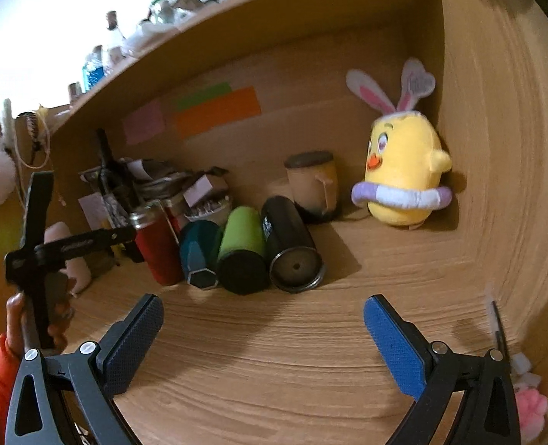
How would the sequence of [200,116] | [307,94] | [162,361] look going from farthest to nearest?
1. [200,116]
2. [307,94]
3. [162,361]

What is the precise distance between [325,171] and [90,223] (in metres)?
0.576

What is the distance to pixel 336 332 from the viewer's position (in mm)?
210

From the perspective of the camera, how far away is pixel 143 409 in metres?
0.149

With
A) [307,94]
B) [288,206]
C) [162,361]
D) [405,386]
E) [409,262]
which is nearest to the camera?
[405,386]

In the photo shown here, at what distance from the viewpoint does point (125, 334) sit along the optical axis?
71 mm

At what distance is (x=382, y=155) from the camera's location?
1.013 feet

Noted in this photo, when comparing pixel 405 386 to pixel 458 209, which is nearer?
pixel 405 386

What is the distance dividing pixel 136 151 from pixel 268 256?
0.522 m

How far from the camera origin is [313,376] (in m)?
0.170

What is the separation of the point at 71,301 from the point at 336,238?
1.791 feet

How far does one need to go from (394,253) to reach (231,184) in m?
0.377

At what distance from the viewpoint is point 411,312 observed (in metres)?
0.201

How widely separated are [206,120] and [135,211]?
0.270 meters

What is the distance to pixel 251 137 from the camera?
18.72 inches

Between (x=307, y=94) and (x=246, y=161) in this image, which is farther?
(x=246, y=161)

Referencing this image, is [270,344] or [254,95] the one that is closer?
[270,344]

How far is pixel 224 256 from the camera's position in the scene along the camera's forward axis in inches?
10.77

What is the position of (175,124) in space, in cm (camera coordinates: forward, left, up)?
(49.8, 23.3, 23.6)

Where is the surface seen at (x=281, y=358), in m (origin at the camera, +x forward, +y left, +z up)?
(0.196, -0.008, -0.127)

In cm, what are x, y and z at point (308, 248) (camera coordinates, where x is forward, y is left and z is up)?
(26.1, -3.8, -2.8)

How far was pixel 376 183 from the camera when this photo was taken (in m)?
0.302

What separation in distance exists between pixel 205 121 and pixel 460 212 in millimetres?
520
